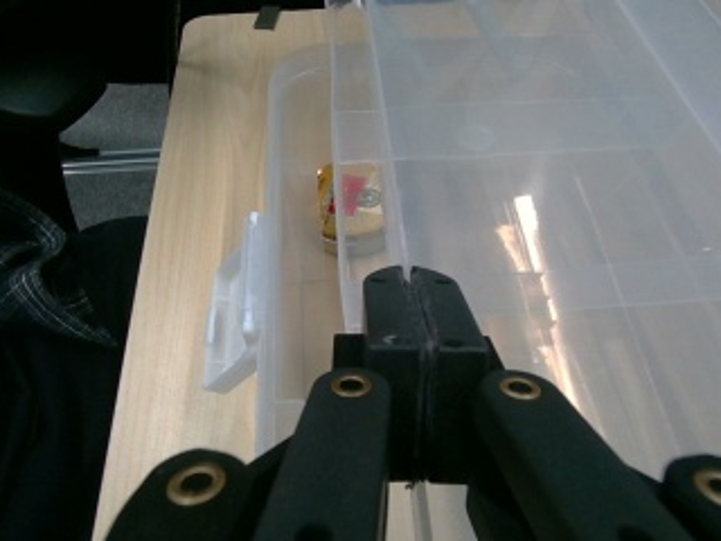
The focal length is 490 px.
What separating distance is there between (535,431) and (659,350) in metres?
0.164

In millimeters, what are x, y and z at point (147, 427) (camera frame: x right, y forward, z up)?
(-116, 263, -85)

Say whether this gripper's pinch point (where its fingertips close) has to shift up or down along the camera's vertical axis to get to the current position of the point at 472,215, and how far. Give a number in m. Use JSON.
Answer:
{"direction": "up", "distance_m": 0.033}

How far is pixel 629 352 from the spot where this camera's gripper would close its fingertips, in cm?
13.0

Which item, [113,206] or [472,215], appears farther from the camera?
[113,206]

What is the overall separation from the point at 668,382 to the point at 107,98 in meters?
1.752

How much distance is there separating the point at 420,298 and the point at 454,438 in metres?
0.028

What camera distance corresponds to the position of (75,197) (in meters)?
1.304

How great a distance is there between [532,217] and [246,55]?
374 mm

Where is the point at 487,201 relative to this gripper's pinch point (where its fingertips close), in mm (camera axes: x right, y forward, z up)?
(49, 108, 40)

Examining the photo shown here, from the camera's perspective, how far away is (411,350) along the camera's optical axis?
7.9 centimetres

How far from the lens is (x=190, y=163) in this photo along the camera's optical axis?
0.387 m

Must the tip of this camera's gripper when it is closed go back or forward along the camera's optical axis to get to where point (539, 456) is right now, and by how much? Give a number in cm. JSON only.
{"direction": "back", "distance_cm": 5.7}

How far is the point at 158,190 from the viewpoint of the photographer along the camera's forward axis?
0.368 meters

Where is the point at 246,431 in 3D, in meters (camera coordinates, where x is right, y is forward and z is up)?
(-0.061, 0.262, -0.087)

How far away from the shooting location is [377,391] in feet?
0.231

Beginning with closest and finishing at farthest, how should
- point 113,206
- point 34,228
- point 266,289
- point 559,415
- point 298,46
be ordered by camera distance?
1. point 559,415
2. point 266,289
3. point 34,228
4. point 298,46
5. point 113,206

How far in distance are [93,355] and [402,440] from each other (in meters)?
0.329

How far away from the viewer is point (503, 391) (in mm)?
69

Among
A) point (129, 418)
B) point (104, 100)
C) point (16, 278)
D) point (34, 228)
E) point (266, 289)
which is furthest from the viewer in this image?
point (104, 100)

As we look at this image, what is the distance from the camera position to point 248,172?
381 millimetres

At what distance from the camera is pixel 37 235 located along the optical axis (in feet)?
1.327

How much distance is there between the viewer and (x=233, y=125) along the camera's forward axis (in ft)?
1.363

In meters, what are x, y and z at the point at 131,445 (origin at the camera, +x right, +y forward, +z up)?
(-0.122, 0.258, -0.093)

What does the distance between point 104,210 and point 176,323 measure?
1.146 meters
